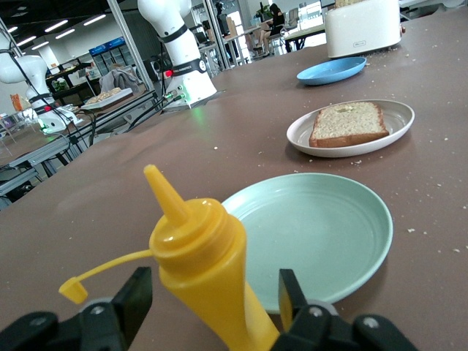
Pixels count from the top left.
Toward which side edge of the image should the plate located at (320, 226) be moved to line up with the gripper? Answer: left
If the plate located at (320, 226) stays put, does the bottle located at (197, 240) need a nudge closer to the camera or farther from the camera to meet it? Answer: farther
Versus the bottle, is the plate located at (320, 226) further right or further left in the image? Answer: right
